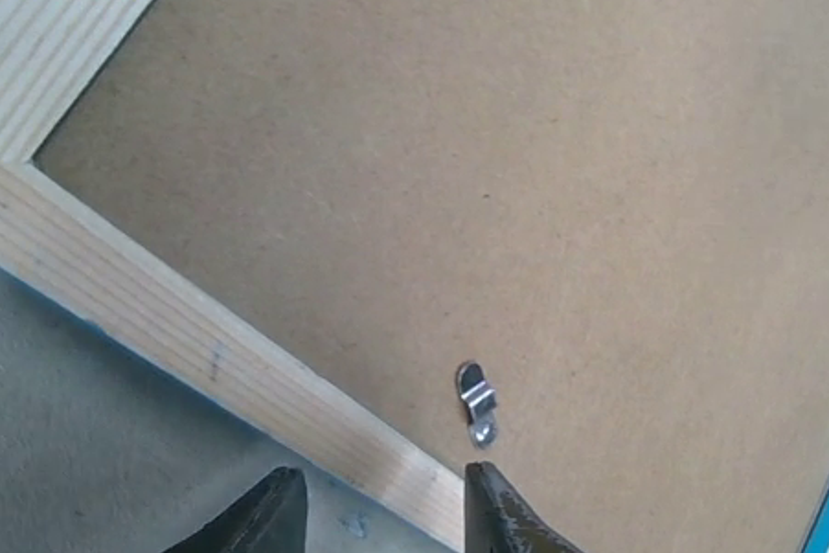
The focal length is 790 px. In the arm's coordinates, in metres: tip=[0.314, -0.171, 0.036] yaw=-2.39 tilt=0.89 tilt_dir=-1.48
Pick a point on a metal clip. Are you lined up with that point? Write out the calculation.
Metal clip: at (476, 395)
Where the gripper would land if lowered straight down: (349, 463)
Offset right in the image ≈ 0.039 m
Offset up in the image ≈ 0.007 m
Image right, in the arm's axes = (cos(yaw), sin(yaw)) = (cos(-2.39), sin(-2.39)) = (-0.731, -0.683)
Image up, in the arm's axes = (-sin(yaw), cos(yaw)) = (0.683, -0.731)
Move = offset right × image right + offset up × image up = 0.039 × (-0.731, -0.683) + 0.007 × (0.683, -0.731) = (-0.024, -0.032) m
New position = tip + move = (0.314, -0.171) + (-0.024, -0.032) = (0.290, -0.203) m
Distance to move = √((-0.024)² + (-0.032)²) = 0.040 m
Lined up (within 0.02 m)? 0.040 ≥ 0.02, so no
